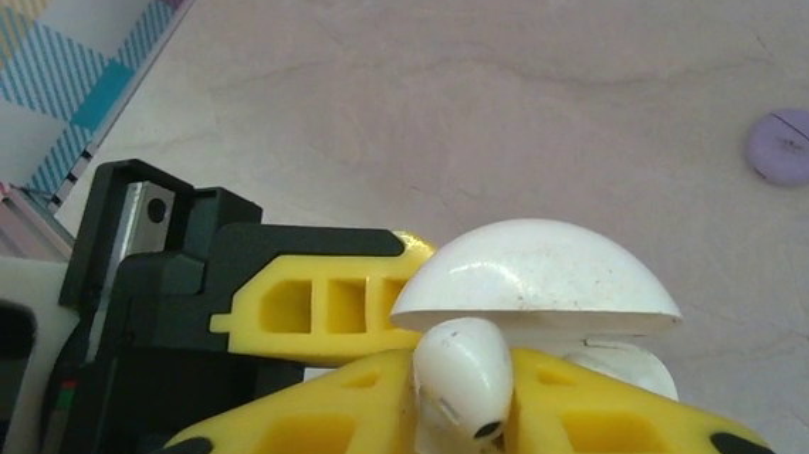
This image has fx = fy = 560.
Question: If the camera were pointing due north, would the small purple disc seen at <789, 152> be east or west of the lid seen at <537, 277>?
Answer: east

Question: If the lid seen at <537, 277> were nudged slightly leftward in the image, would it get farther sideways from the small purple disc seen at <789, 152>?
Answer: yes

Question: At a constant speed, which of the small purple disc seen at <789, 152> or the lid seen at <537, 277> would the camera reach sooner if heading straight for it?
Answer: the lid

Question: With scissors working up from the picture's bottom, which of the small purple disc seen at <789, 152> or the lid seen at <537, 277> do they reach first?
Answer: the lid

